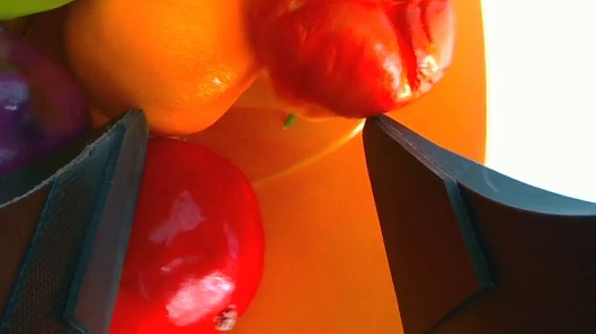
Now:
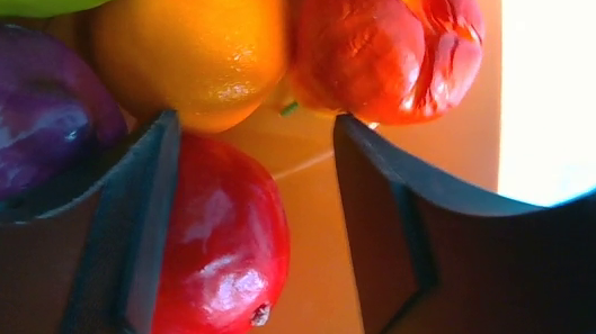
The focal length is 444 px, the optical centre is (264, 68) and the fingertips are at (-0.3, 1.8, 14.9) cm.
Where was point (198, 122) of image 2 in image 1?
[166, 121]
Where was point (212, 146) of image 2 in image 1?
[181, 146]
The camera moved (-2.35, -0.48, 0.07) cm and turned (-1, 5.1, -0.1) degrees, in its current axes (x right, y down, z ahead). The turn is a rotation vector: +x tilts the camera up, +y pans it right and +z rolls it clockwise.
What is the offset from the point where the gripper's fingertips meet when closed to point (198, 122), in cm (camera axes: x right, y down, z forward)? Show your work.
Match in image 1: (166, 121)
Lens distortion: small
Corrected for the turn = (166, 121) rotated by (1, -5.1, 0.1) degrees = (124, 114)
Disparity in x = 124 - 198 = -74 px
Pixels from centre = 124 - 264 = -140 px
Depth = (focal length * move right - pixels from centre * move ahead) / disparity = (444 * (-2.35) - (-140) * 0.07) / (-74) = (-1043.4 - (-9.8)) / (-74) = -1033.6 / (-74) = 14.0 cm
Right of the camera = (x - centre x) * depth / focal length = (198 - 264) * 14.0 / 444 = -2.1 cm
Down from the camera = (y - centre y) * depth / focal length = (122 - 68) * 14.0 / 444 = 1.7 cm
Offset = (right, down, depth) - fingertips = (-2.1, 1.7, 14.0) - (-0.3, 1.8, 14.9) = (-1.8, -0.1, -0.9) cm
Between the fingers? yes
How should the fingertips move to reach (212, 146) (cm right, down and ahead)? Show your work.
Match in image 1: (181, 146)
Lens distortion: small
Corrected for the turn = (181, 146) rotated by (1, -5.1, 0.1) degrees = (139, 139)
Disparity in x = 139 - 212 = -73 px
Pixels from centre = 139 - 264 = -125 px
Depth = (focal length * move right - pixels from centre * move ahead) / disparity = (444 * (-2.35) - (-125) * 0.07) / (-73) = (-1043.4 - (-8.75)) / (-73) = -1034.65 / (-73) = 14.2 cm
Right of the camera = (x - centre x) * depth / focal length = (212 - 264) * 14.2 / 444 = -1.7 cm
Down from the camera = (y - centre y) * depth / focal length = (146 - 68) * 14.2 / 444 = 2.5 cm
Offset = (right, down, depth) - fingertips = (-1.7, 2.5, 14.2) - (-0.3, 1.8, 14.9) = (-1.4, 0.7, -0.7) cm
Between the fingers? yes
